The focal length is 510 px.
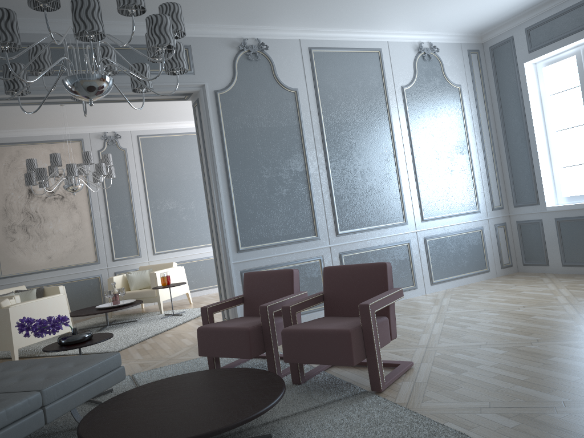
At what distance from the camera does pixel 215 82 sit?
14.6 feet

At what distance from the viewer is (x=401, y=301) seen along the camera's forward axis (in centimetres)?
503

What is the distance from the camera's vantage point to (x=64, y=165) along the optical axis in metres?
7.26

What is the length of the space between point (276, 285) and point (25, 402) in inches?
66.9

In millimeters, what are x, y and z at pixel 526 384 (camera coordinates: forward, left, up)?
(2448, -1133, -842)

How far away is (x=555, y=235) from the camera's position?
17.3ft

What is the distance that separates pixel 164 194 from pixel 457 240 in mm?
4466

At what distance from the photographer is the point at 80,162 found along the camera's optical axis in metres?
7.35

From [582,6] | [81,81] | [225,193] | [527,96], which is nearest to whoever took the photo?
[81,81]

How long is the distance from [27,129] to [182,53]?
545cm

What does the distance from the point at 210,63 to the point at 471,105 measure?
118 inches

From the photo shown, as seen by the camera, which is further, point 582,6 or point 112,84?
point 582,6

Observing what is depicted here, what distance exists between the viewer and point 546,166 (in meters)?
5.39

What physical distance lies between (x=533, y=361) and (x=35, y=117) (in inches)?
247

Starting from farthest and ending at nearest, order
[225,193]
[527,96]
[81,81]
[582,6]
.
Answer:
[527,96]
[582,6]
[225,193]
[81,81]

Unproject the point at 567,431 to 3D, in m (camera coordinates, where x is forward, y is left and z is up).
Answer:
(1.93, -1.05, -0.84)

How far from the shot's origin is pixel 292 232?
465 centimetres

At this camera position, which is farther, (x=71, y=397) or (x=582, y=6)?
(x=582, y=6)

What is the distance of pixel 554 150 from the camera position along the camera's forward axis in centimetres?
535

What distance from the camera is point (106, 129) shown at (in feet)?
24.7

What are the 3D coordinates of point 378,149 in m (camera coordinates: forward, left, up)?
(5.12, -0.88, 0.62)

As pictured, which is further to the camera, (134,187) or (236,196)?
(134,187)

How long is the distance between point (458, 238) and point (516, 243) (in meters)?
0.82
